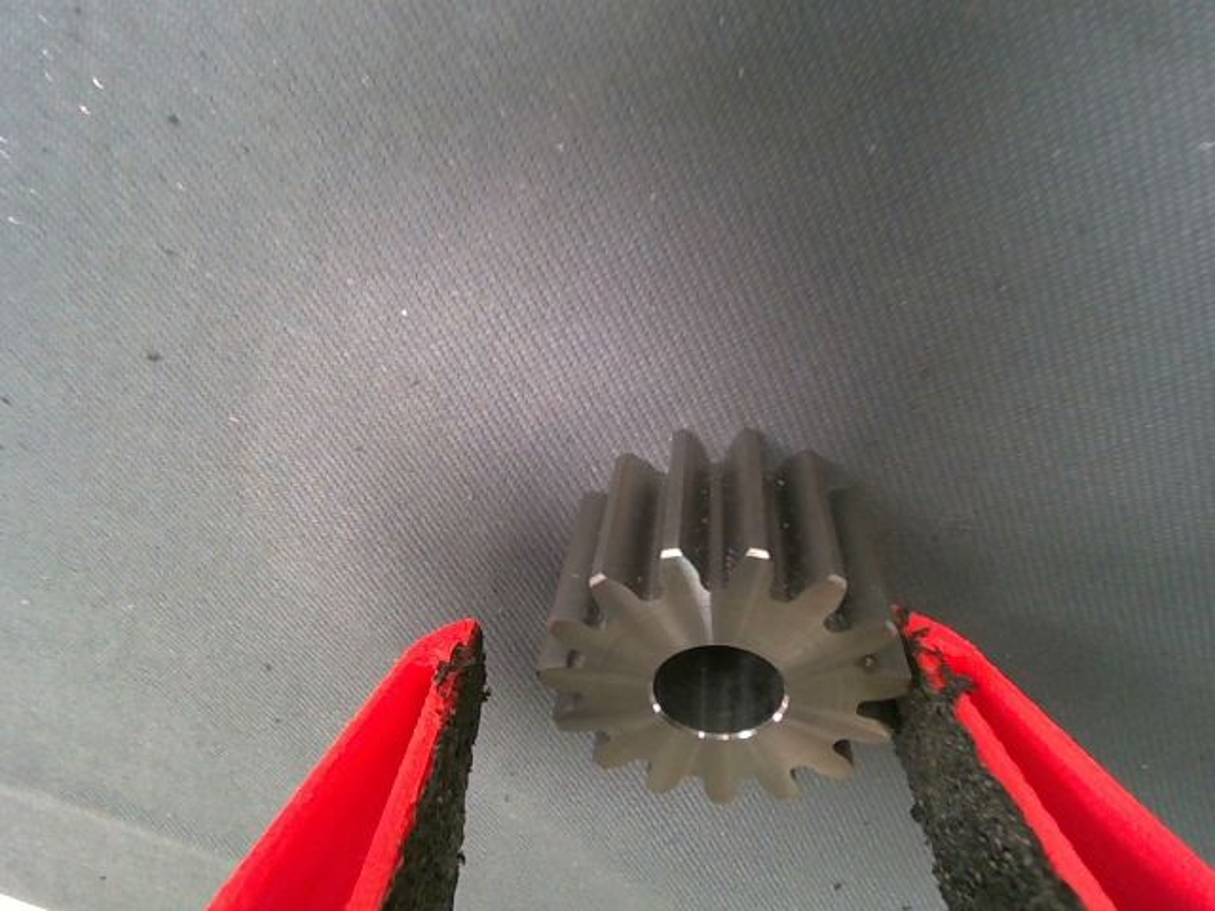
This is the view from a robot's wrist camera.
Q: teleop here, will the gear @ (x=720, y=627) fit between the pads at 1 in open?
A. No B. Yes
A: A
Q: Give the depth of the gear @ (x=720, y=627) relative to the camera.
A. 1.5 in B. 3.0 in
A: B
